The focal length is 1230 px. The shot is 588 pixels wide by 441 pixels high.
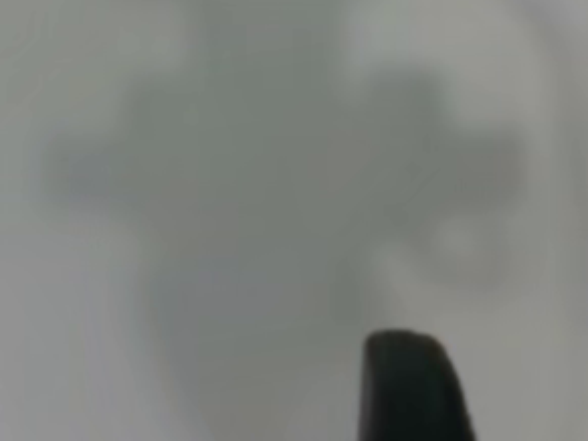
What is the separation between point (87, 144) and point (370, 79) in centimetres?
10.2

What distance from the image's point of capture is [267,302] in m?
0.443

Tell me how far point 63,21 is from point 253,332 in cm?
13.0

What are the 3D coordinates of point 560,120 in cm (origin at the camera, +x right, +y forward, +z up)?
(9.1, 43.1, 3.5)

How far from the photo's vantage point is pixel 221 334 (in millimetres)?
446

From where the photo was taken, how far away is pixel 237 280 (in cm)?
44.2

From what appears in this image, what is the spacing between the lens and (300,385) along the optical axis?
1.471 ft

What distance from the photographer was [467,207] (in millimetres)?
437

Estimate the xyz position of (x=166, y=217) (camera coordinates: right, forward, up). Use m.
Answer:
(-0.045, 0.439, 0.001)

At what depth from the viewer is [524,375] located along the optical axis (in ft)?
1.466

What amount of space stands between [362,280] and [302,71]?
77 millimetres

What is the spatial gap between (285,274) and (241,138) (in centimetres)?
5.1

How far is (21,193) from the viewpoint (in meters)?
0.438

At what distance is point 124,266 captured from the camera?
44.2 centimetres

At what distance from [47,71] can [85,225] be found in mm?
57

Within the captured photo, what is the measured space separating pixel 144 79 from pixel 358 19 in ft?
0.255

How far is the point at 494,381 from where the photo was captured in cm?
44.7

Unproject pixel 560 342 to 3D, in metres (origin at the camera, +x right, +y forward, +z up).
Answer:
(0.092, 0.445, -0.042)
